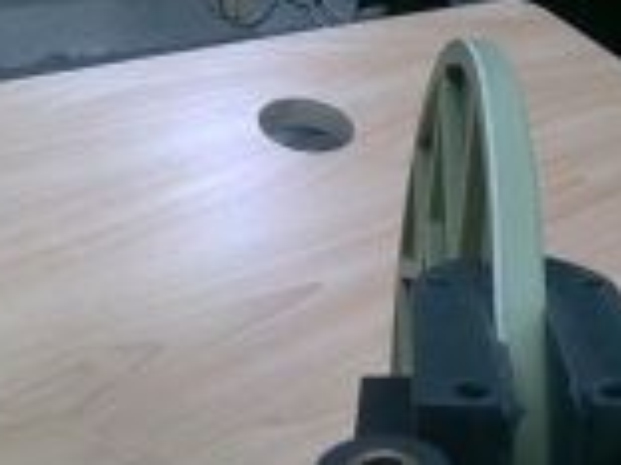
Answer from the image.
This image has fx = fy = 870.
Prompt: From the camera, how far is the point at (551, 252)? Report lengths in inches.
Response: Estimated at 15.8 inches.

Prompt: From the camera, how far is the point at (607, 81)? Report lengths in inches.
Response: Estimated at 21.4 inches.

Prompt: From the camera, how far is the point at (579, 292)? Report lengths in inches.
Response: Estimated at 3.8 inches.

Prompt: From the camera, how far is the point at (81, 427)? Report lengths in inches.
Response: Estimated at 11.6 inches.

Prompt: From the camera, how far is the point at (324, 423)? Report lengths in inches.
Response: Estimated at 12.1 inches.

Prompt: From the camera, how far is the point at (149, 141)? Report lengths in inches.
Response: Estimated at 16.6 inches.

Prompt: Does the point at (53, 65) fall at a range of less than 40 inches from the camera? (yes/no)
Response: no

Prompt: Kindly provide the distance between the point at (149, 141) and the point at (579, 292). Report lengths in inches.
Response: Roughly 13.6 inches in a straight line.

